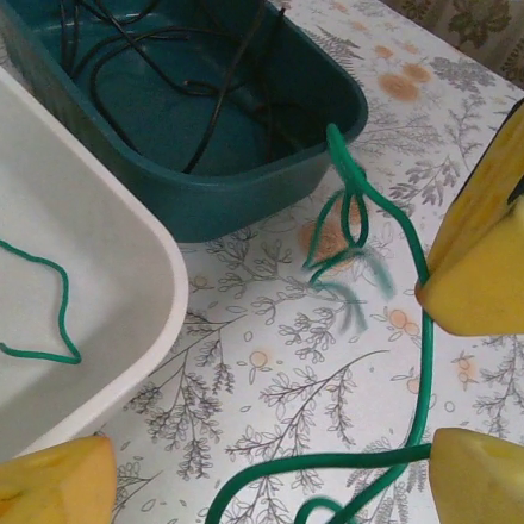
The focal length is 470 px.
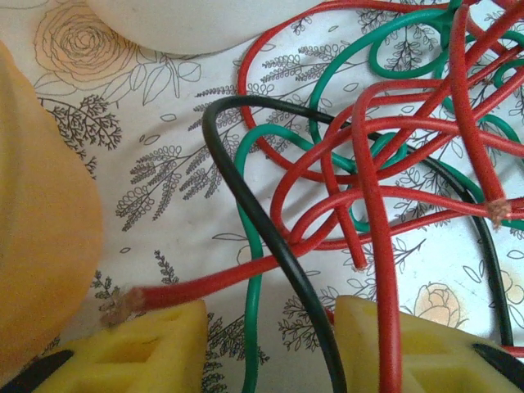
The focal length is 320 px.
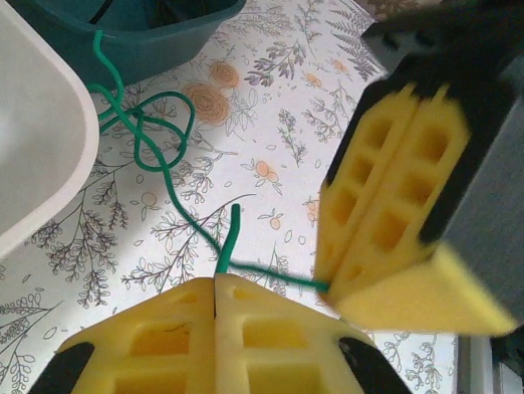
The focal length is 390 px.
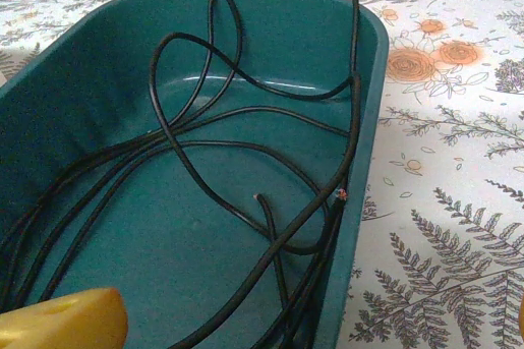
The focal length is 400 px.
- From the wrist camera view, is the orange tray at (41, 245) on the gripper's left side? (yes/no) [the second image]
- Yes
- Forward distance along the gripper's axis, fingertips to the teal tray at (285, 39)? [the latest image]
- About 17.5 cm
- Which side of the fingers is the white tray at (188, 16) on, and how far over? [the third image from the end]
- 2.5 cm to the left
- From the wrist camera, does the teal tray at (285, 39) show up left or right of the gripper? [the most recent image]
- Left
